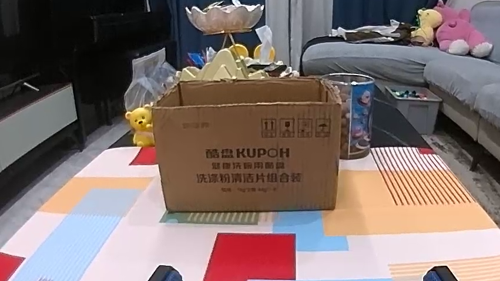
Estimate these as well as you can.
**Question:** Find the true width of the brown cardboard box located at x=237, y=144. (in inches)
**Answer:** 9.0 in

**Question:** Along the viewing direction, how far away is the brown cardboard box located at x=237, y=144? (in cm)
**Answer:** 43.6 cm

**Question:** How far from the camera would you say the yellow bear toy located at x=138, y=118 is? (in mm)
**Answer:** 682 mm

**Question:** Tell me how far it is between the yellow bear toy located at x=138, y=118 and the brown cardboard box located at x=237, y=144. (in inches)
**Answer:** 14.2 in

